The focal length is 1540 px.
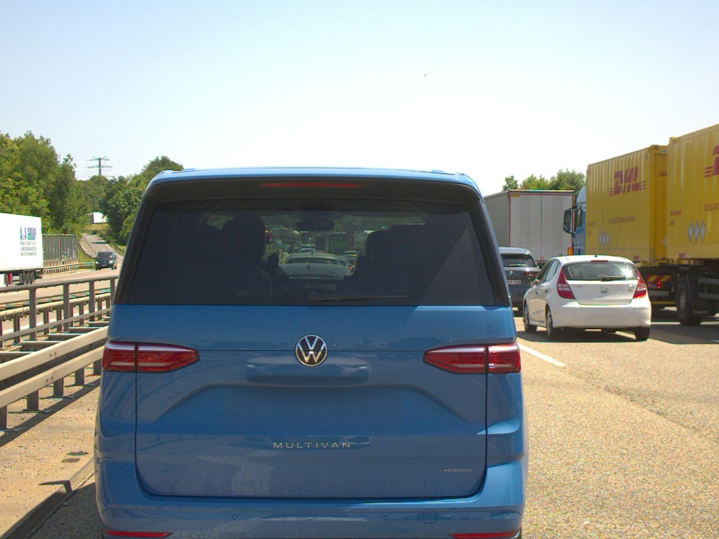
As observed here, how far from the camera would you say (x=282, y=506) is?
20.4 ft

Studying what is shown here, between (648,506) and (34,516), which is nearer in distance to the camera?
(34,516)

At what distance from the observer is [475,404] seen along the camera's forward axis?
626 centimetres

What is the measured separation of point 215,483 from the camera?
245 inches

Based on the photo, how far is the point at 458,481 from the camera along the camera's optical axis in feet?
20.5

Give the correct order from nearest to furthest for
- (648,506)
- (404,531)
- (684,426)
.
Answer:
1. (404,531)
2. (648,506)
3. (684,426)

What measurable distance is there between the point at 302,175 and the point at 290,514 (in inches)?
56.1

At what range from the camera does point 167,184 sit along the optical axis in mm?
6354

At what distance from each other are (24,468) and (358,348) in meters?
4.35

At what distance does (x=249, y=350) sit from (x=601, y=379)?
1295cm

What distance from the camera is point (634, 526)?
8546 millimetres

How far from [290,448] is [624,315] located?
20416 millimetres

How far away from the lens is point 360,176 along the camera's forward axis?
22.1ft

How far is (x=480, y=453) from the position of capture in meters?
6.27

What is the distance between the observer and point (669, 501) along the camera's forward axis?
9471 mm

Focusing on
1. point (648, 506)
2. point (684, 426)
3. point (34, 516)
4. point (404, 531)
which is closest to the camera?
point (404, 531)

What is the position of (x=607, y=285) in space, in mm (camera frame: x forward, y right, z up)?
(26186, 4206, -276)

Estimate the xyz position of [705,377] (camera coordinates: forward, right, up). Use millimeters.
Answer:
(19163, 4294, -1323)

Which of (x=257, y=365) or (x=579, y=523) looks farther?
(x=579, y=523)

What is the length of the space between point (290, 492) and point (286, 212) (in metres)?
1.13

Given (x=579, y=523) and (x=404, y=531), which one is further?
(x=579, y=523)

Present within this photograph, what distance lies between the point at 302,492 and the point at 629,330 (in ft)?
69.3

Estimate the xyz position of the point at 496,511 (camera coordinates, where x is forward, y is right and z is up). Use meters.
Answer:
(6.21, 0.55, -0.97)
